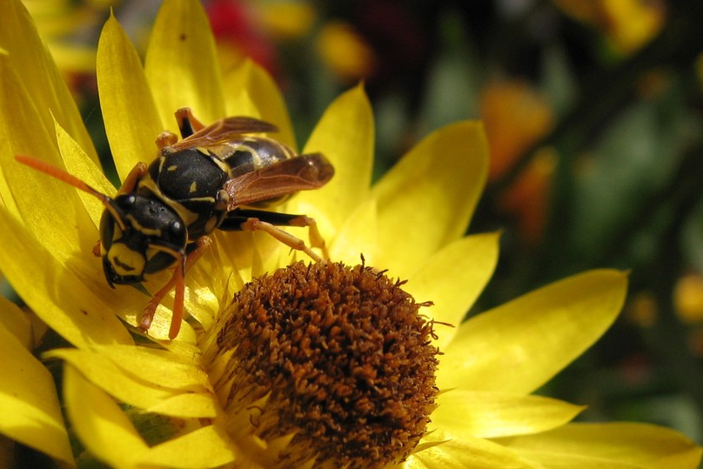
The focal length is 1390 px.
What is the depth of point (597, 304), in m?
0.098
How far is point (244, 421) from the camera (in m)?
0.083
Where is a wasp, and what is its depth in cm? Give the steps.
Pixel: (198, 200)
Opposite edges: (93, 251), (318, 153)
Size in the image = sqrt((318 - 93)^2 + (251 - 153)^2) = 245 px
True size: about 1.5 cm
Depth = focal length * true size / size in the image = 1390 * 1.5 / 245 = 8.5 cm
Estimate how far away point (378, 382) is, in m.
0.085
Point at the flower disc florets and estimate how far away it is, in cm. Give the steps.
Pixel: (326, 372)
Opposite edges: (249, 284), (404, 458)
Size in the image = sqrt((404 - 249)^2 + (458 - 284)^2) = 233 px
True size: about 1.4 cm
Depth = focal length * true size / size in the image = 1390 * 1.4 / 233 = 8.4 cm
